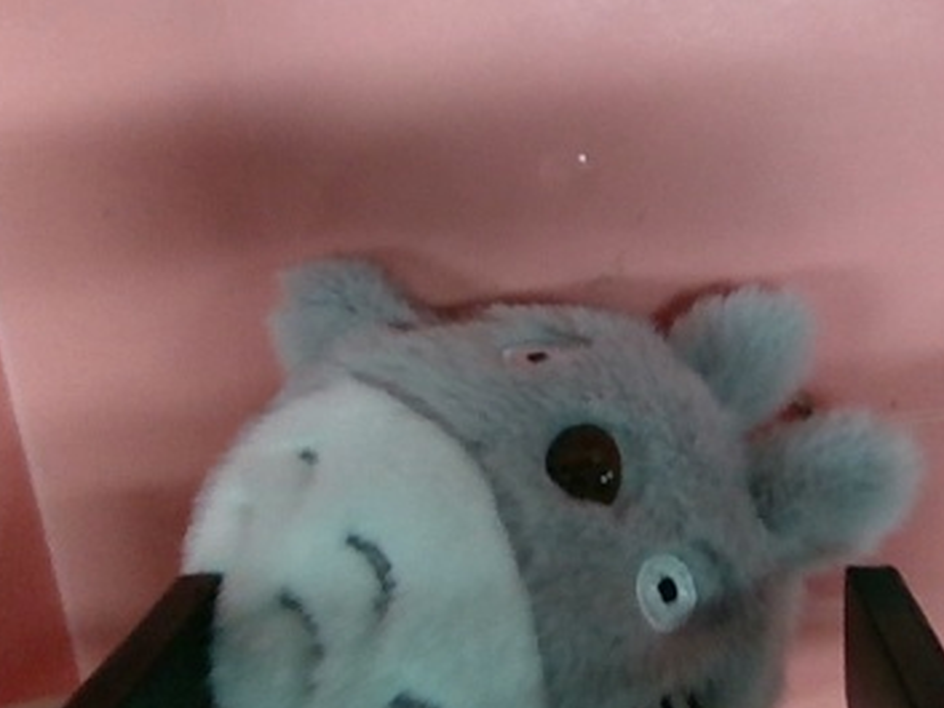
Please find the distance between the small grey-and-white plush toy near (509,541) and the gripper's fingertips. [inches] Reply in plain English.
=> Around 1.7 inches, I'd say.
